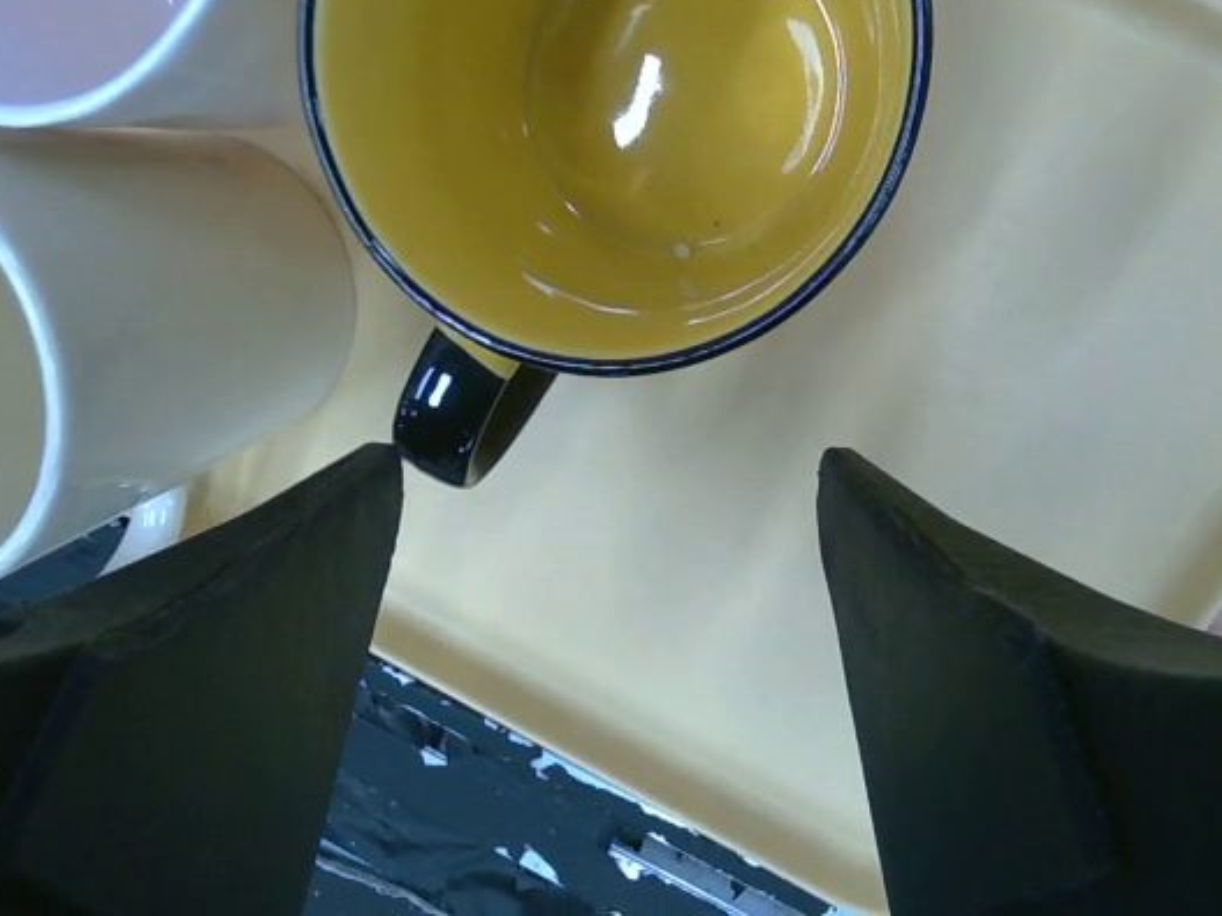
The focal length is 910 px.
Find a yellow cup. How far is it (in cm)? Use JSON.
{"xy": [617, 35], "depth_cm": 19.7}
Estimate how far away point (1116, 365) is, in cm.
19.8
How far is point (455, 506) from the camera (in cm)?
23.7
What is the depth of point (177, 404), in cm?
17.0
